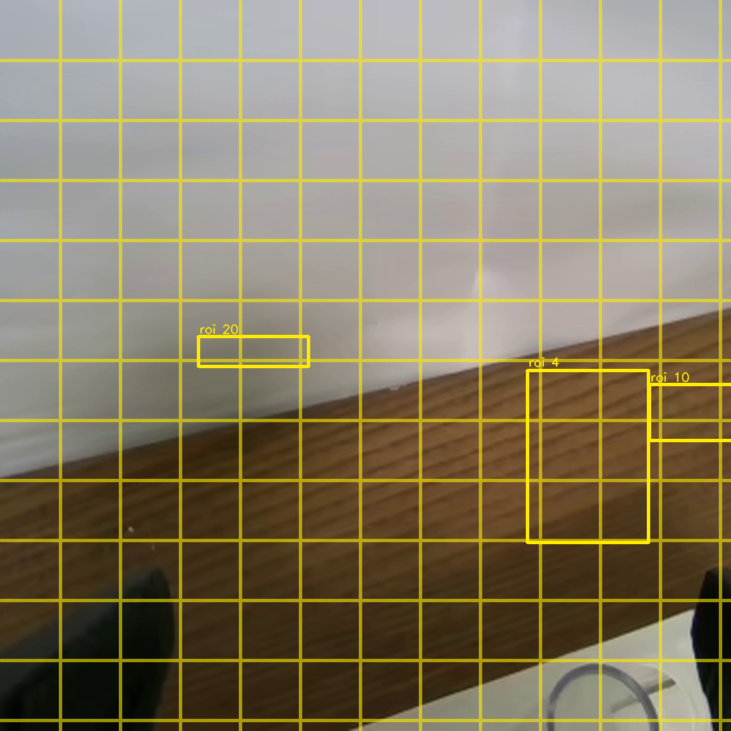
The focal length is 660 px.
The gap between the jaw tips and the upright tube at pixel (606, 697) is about 15.2 centimetres.
